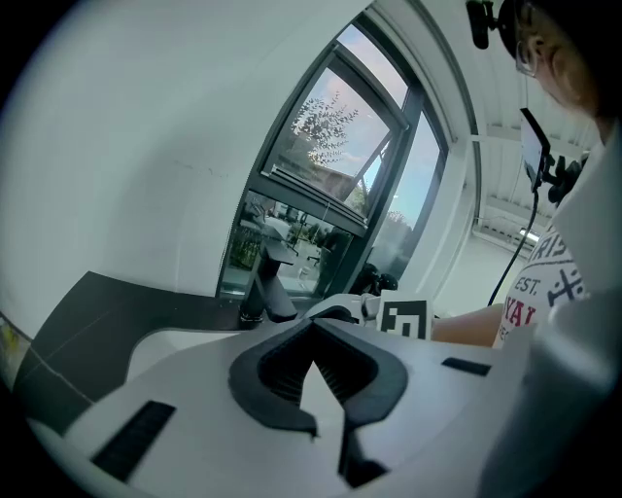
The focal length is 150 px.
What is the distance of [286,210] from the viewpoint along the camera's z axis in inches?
29.29

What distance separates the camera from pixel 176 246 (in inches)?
9.78

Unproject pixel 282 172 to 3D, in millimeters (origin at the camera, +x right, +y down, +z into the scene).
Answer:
(-122, -309, 564)

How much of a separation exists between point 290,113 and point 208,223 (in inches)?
21.56

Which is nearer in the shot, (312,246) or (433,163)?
(312,246)

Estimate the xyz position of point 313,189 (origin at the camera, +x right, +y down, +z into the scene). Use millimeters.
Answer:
(7, -269, 652)

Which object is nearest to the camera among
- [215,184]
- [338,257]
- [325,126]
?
[215,184]

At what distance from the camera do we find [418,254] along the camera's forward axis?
1.34 metres

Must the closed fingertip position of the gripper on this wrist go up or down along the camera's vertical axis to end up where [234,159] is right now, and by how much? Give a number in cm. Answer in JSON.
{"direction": "up", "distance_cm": 23.2}

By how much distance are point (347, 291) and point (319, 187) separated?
72.8cm

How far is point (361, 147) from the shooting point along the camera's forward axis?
72.6 centimetres

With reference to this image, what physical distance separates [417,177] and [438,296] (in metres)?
2.77

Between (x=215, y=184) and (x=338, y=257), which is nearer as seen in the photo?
(x=215, y=184)

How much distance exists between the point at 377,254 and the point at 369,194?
0.64 meters

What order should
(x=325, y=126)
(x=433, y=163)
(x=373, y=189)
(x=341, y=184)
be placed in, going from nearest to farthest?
1. (x=325, y=126)
2. (x=341, y=184)
3. (x=373, y=189)
4. (x=433, y=163)

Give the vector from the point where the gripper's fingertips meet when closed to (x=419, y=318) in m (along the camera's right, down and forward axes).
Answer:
(0.106, 0.023, 0.017)

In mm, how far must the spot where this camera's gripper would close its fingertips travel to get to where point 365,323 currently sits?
109

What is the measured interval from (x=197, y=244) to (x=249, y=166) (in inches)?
7.88

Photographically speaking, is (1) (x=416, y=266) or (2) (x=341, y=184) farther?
(1) (x=416, y=266)

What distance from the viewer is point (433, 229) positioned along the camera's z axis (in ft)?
4.08

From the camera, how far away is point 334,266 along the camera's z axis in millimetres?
1075

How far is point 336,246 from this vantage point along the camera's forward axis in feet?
3.45

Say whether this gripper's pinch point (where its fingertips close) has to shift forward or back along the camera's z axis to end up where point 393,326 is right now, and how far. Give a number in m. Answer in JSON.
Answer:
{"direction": "forward", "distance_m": 0.032}

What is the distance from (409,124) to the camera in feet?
2.48

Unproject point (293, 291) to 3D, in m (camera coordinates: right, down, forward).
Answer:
(-0.131, 0.324, 1.051)

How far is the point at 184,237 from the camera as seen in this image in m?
0.25

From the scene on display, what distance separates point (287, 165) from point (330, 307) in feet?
1.94
